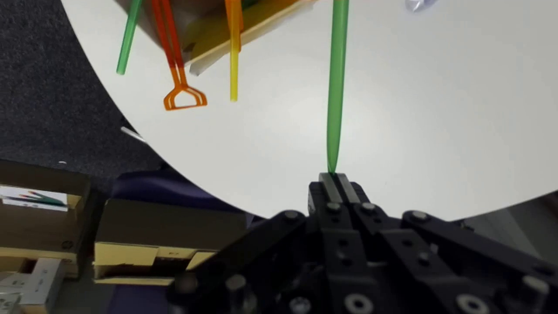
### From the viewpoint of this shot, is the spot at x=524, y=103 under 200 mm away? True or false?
false

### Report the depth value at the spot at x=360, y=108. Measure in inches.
roughly 19.8 in

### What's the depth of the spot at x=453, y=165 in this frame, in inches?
roughly 25.7 in

